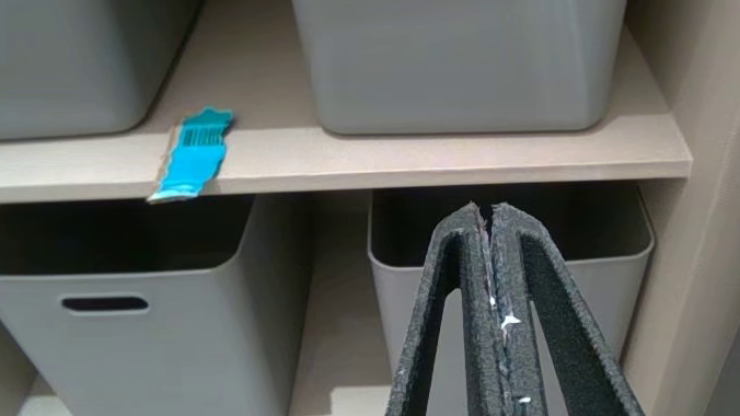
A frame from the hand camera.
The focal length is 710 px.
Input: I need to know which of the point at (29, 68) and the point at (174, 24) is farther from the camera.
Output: point at (174, 24)
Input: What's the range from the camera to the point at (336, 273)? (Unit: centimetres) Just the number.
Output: 100.6
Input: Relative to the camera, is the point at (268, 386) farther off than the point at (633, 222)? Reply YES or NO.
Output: YES
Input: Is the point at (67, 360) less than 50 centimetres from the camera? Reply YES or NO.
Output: NO
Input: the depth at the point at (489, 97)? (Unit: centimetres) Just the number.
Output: 53.9
